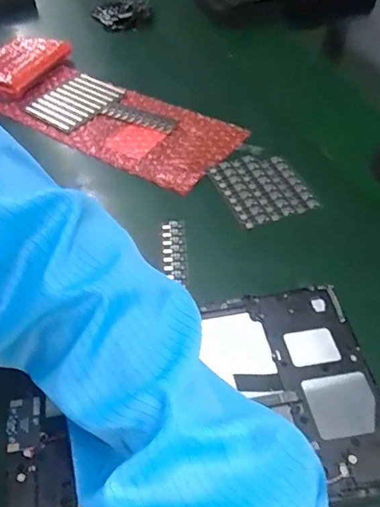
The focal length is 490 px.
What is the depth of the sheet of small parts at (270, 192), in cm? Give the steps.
Endpoints: (207, 174), (319, 206)
Physical span ≈ 11.1 cm
Apparent span = √((319 - 207)² + (206 - 174)²) = 116 px
Depth = focal length × physical span / apparent span = 490 × 11.1 / 116 = 46.9 cm
